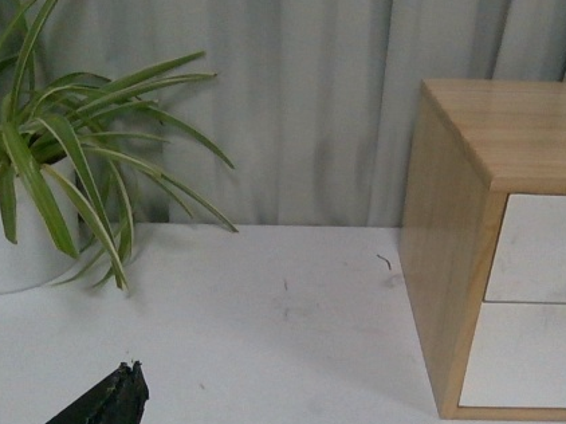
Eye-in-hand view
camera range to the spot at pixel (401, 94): 60.6cm.
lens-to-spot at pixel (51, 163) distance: 53.9cm.
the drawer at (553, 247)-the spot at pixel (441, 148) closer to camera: The drawer at (553, 247).
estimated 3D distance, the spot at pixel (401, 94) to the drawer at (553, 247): 31.3cm.
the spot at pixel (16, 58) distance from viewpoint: 59.9cm.
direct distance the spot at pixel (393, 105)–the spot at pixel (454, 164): 22.0cm.
